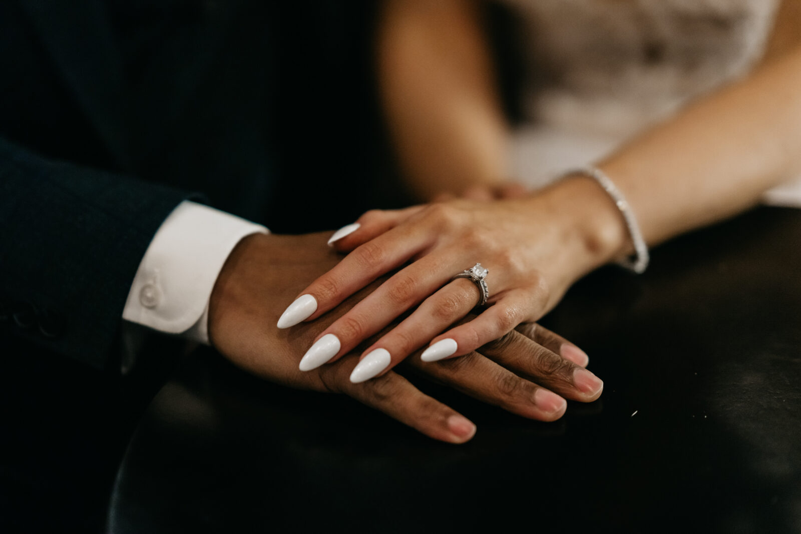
**The white shirt cuff located at 185,269 and the thin silver bracelet located at 628,217: which of them is farther from the lens?**
the thin silver bracelet

